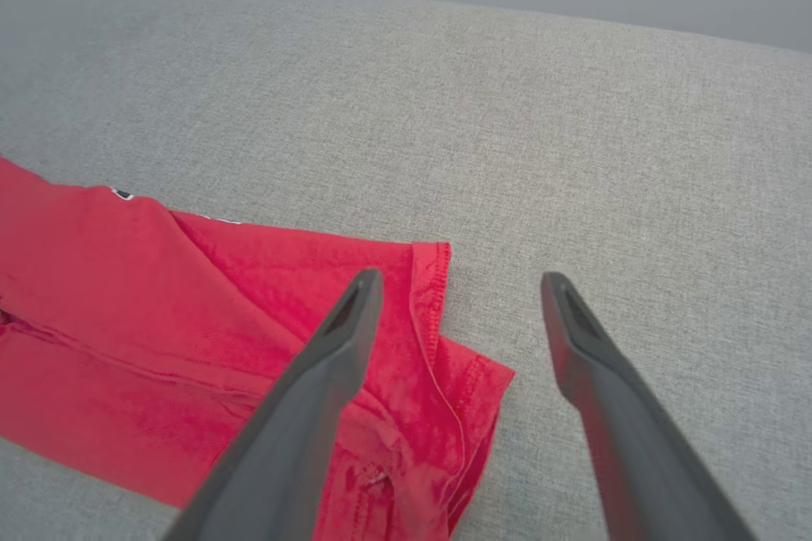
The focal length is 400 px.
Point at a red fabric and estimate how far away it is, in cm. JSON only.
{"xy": [164, 304], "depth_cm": 21.2}
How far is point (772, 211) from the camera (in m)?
0.228
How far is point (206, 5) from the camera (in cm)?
37.0
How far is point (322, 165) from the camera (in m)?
0.257
